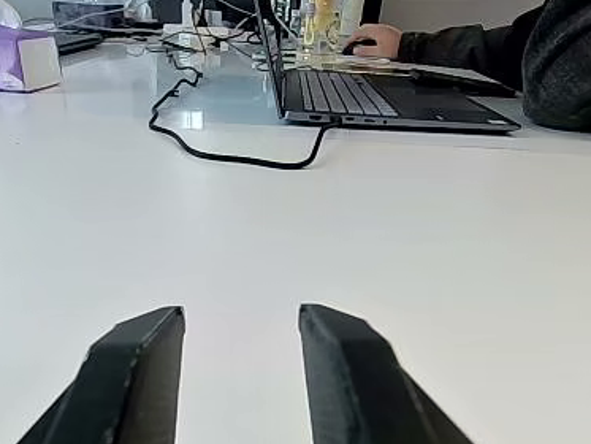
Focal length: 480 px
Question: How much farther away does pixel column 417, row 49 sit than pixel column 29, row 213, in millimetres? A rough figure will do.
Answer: By about 744 mm.

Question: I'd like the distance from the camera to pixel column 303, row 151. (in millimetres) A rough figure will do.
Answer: 471 mm.

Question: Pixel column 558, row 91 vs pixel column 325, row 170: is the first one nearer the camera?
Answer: no

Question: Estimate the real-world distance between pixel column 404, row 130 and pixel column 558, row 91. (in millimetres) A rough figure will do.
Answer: Just about 167 mm.

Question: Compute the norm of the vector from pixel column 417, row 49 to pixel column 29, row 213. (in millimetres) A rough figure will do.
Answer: Around 910 mm, point to point.

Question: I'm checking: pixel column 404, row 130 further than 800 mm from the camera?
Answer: no

